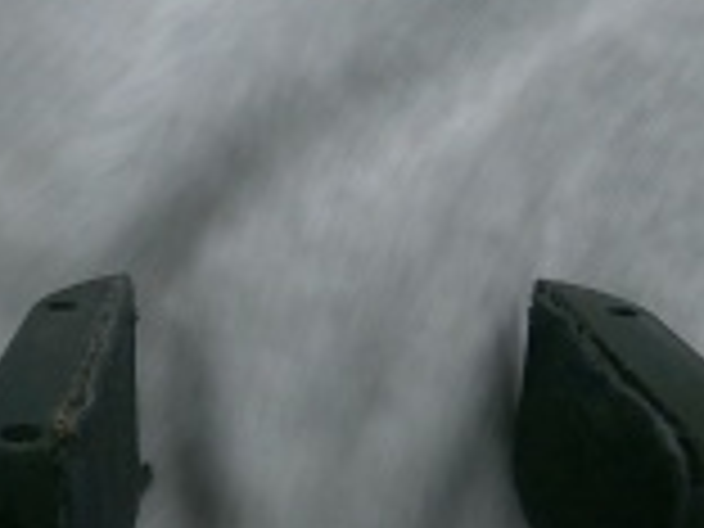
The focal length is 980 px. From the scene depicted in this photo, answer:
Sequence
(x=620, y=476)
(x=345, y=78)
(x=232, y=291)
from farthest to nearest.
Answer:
(x=345, y=78) > (x=232, y=291) > (x=620, y=476)

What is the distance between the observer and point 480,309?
0.105 metres

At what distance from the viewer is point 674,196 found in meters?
0.123

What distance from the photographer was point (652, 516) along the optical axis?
0.075 meters

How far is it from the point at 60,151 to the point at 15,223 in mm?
11

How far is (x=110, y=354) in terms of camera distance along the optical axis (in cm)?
8.3

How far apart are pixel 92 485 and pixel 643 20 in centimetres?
10.3

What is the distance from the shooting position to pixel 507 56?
131 millimetres

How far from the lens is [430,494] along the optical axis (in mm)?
94

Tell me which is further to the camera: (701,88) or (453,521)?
(701,88)

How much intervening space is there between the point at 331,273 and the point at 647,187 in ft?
0.141

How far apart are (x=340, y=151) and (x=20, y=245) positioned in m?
0.038

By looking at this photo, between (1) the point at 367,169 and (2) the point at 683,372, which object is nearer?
(2) the point at 683,372

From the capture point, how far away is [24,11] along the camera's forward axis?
0.120 m

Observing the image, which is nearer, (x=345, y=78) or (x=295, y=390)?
(x=295, y=390)

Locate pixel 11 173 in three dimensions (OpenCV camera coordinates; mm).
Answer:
(-38, -10, 105)

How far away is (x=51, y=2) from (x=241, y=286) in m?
0.048

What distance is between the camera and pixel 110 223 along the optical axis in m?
0.104

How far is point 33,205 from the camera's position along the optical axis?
10.3 centimetres

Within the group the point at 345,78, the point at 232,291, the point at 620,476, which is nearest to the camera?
the point at 620,476

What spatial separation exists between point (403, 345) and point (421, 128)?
31mm

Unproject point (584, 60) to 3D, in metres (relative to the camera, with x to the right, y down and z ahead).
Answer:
(0.030, -0.026, 0.133)

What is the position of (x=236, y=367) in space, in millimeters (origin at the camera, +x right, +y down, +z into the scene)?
(-12, 10, 97)
